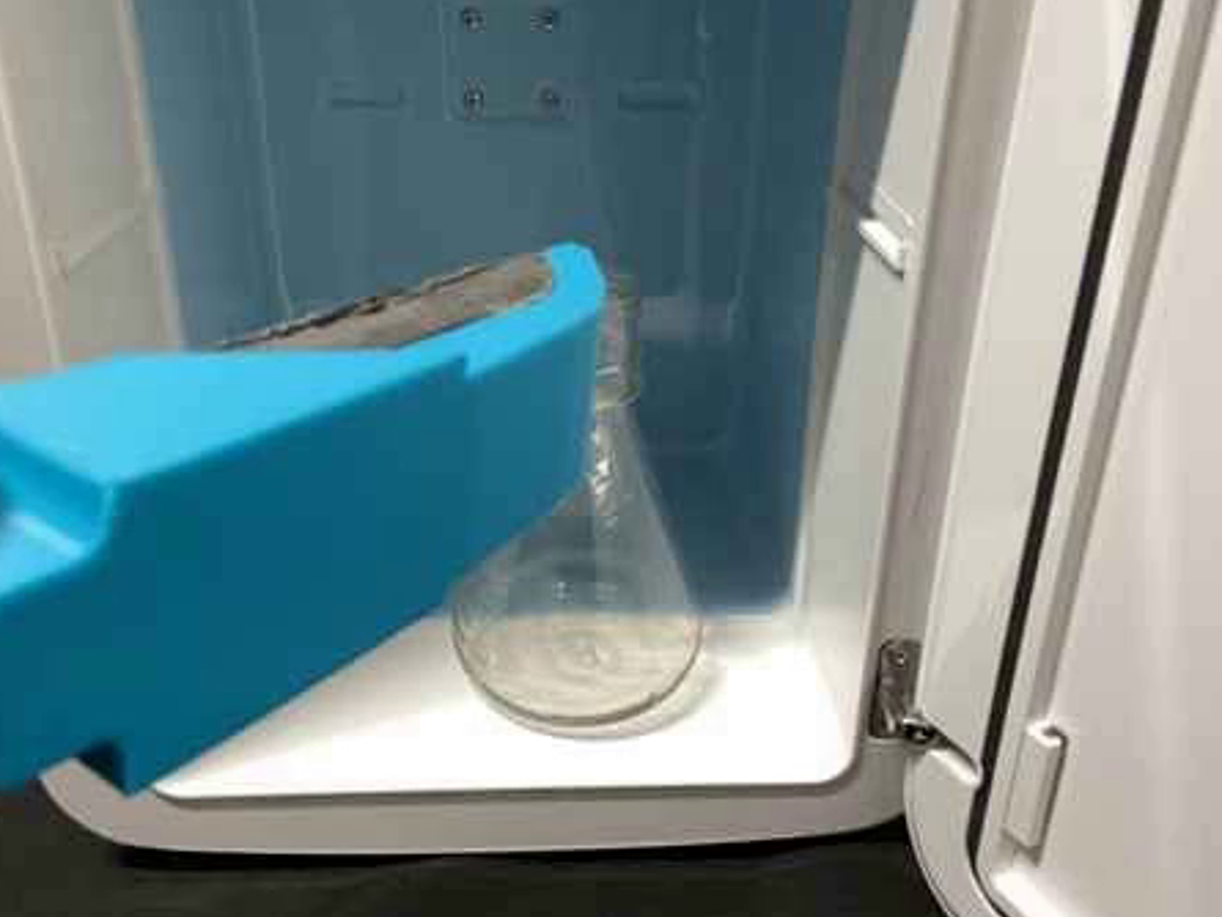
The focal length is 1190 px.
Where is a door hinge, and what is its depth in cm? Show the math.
Position in the image: (899, 717)
Edges: (904, 641), (904, 739)
Span in pixels = 739 - 641 = 98 px
Real span ≈ 2.7 cm
Depth = focal length * real span / span in pixels = 1190 * 2.7 / 98 = 32.8 cm
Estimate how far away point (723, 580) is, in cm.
45.6
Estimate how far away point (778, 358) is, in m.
0.45
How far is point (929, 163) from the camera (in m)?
0.28
